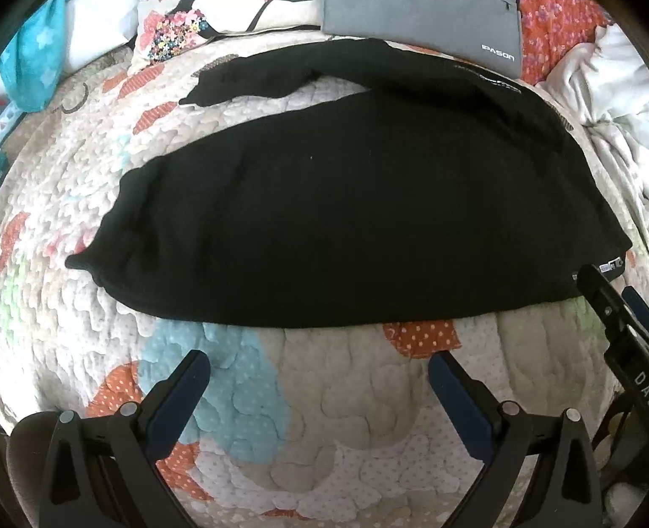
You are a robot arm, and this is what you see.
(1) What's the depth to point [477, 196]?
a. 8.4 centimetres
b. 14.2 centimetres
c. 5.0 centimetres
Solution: b
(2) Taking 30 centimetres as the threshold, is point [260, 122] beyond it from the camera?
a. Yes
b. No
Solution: b
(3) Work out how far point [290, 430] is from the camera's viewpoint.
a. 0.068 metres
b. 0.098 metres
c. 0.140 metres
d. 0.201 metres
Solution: b
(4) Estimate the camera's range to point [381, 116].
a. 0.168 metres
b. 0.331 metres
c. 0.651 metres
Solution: a
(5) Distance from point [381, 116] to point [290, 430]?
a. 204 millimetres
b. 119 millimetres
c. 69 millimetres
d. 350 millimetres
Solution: a
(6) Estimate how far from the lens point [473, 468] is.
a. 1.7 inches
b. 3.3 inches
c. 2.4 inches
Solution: b
